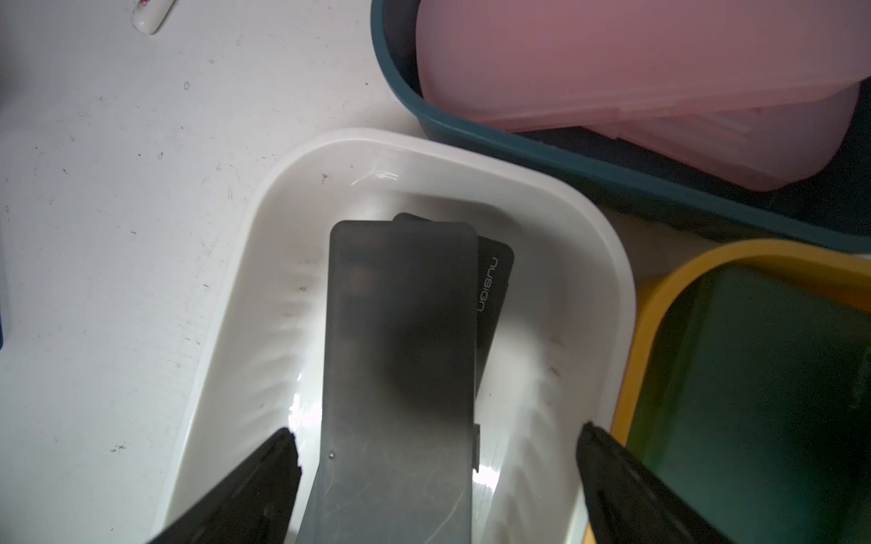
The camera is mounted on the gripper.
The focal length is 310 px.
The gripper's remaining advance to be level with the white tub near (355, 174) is 8.9 centimeters.
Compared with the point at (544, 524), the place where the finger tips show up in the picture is higher.
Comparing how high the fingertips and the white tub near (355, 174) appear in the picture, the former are lower.
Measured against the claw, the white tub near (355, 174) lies left.
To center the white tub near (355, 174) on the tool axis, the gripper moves 4.1 centimeters left and 6.0 centimeters up.
